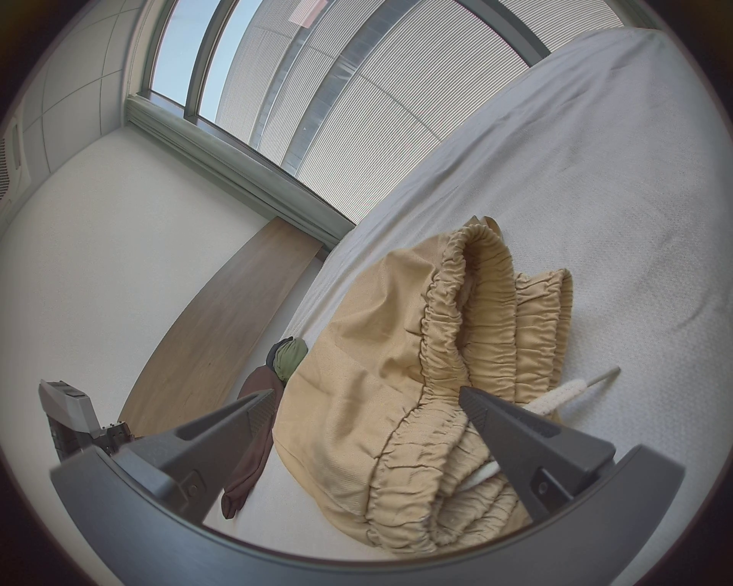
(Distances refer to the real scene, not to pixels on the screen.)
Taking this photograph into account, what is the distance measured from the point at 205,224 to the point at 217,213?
12.7cm

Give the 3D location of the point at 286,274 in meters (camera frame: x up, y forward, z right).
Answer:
(0.111, 1.123, -0.471)

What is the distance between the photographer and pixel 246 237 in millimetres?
1127

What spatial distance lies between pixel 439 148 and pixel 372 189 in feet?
1.777

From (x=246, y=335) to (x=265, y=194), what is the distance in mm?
871

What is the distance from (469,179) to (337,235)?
3.609 ft

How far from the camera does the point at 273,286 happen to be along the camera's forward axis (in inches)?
41.20

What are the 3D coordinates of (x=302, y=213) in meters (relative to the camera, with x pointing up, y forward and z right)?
(0.503, 1.172, -0.405)

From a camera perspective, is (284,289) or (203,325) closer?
(203,325)

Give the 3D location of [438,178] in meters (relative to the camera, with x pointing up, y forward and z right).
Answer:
(0.239, 0.364, 0.151)

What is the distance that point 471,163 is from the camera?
278mm

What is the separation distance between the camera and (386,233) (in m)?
0.417

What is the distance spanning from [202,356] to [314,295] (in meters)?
0.595

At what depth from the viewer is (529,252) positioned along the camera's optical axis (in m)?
0.109

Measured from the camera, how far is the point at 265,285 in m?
1.023

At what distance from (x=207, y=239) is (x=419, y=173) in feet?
3.919

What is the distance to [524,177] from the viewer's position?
0.477 feet

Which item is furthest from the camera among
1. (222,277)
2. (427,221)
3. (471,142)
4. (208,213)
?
(208,213)

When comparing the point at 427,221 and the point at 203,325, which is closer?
the point at 427,221

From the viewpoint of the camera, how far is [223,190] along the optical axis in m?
1.151

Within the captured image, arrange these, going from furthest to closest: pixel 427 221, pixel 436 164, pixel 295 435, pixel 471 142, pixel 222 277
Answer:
pixel 222 277
pixel 436 164
pixel 471 142
pixel 427 221
pixel 295 435

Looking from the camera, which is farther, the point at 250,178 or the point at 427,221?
the point at 250,178

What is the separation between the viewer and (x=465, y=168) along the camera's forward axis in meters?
0.283
